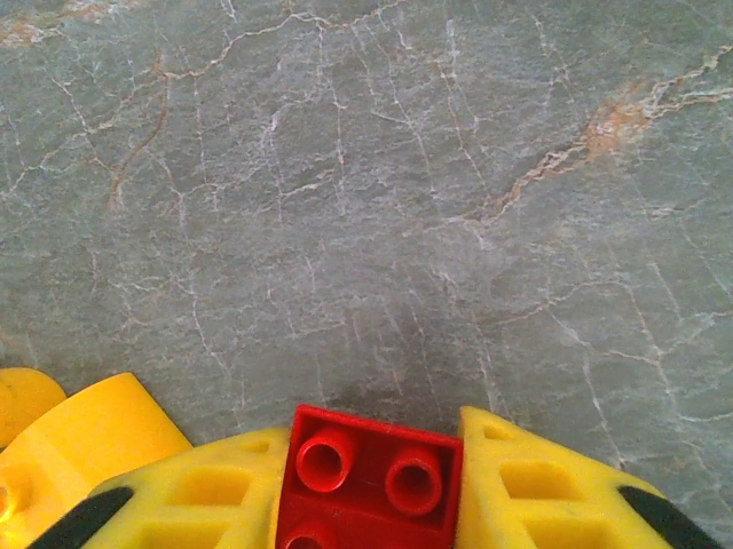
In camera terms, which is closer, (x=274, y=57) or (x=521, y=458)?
(x=521, y=458)

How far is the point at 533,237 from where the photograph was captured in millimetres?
100

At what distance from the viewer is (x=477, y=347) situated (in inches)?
3.89

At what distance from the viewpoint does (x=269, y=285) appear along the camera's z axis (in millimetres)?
108

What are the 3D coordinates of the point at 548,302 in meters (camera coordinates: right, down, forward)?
(0.039, 0.007, 0.098)

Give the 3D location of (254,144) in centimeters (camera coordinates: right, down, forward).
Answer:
(-2.9, -3.2, 11.3)

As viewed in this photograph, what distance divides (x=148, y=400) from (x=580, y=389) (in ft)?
0.32

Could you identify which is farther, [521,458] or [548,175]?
[548,175]

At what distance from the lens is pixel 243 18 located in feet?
0.39

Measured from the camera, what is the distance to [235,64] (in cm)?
11.6

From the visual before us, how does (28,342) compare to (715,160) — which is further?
(28,342)

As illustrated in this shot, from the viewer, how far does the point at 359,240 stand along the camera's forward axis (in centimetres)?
10.6

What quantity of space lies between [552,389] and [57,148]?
0.14 metres

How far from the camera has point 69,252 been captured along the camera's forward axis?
11.7 centimetres

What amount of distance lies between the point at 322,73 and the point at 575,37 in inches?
2.39

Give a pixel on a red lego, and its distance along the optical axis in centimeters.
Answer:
(369, 471), 8.3 centimeters

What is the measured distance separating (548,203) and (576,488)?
6.0 centimetres

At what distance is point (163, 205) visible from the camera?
0.12 metres

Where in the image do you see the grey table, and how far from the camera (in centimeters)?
(344, 172), 10.8 centimeters
